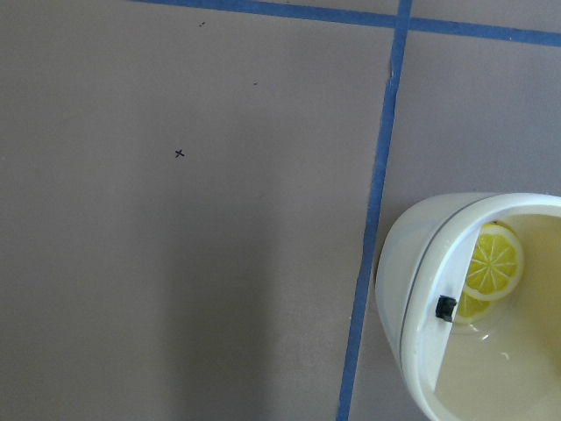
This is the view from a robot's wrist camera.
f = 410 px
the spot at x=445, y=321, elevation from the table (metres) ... 0.13
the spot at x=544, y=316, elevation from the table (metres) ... 0.03
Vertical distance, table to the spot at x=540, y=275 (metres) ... 0.02
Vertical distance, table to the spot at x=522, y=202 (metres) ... 0.14
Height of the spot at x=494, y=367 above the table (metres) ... 0.03
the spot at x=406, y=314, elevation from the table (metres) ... 0.13
